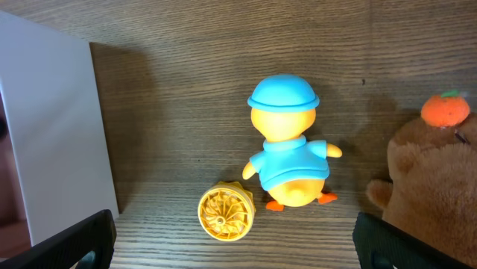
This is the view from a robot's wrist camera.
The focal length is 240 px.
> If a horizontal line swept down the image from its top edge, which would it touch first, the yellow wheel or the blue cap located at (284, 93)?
the blue cap
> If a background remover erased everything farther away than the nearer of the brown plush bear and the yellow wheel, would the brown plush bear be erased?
no
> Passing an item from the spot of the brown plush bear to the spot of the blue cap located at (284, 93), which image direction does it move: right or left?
left
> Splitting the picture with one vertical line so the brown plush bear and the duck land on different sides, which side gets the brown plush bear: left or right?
right
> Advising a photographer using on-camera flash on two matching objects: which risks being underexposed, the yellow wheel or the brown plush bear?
the yellow wheel
